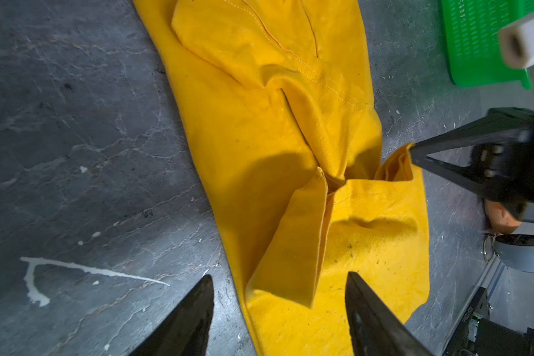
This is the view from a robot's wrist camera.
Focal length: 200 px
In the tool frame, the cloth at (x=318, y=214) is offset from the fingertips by 2 centimetres right, 0 centimetres up and 5 centimetres forward.
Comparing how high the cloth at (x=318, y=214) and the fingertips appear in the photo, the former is higher.
